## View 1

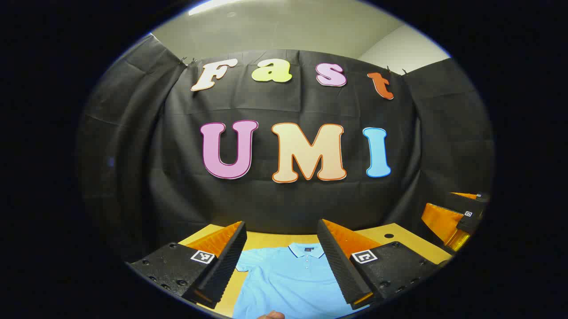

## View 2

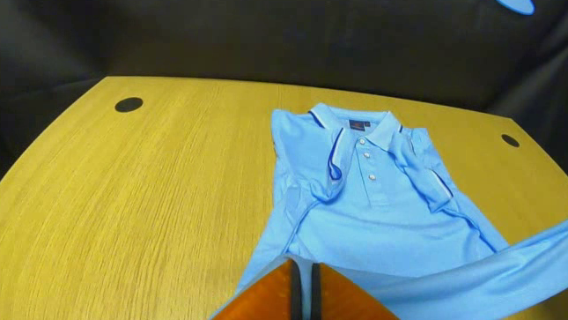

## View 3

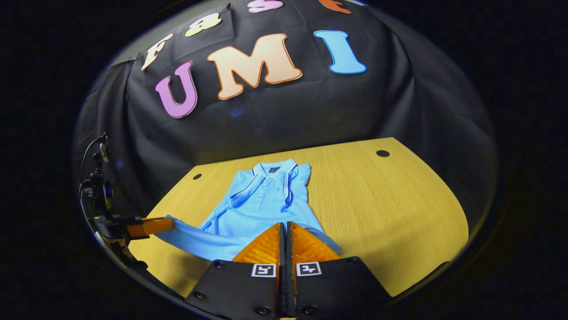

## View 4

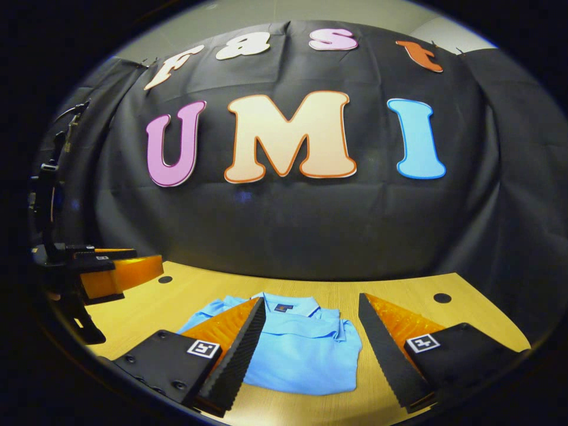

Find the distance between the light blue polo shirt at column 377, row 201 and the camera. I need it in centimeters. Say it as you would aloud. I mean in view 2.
Thirty-two centimetres.

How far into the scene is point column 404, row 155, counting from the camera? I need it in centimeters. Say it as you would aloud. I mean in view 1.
Fifty-five centimetres.

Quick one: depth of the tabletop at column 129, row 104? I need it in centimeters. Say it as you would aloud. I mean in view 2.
Forty-four centimetres.

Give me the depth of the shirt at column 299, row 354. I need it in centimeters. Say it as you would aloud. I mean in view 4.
Twenty-four centimetres.

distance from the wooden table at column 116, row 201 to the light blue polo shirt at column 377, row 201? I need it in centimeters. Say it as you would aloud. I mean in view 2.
Thirty-one centimetres.

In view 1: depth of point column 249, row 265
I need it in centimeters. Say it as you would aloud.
Thirty-five centimetres.

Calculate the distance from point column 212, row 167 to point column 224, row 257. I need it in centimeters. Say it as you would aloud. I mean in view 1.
Sixty-three centimetres.

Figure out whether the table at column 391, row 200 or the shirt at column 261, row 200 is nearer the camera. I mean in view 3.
The table.

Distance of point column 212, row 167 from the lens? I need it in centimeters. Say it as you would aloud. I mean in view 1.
Sixty-two centimetres.

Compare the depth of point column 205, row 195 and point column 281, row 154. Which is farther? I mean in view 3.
Point column 281, row 154.

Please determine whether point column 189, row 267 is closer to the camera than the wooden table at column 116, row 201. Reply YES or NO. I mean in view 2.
YES.

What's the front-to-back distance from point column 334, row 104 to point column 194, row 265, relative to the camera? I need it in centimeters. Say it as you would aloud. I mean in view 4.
Sixteen centimetres.

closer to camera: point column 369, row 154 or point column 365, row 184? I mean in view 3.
Point column 365, row 184.

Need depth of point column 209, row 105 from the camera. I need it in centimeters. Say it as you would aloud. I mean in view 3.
Fifty-one centimetres.

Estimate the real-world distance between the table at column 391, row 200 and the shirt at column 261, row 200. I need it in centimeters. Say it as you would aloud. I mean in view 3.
Thirty-six centimetres.

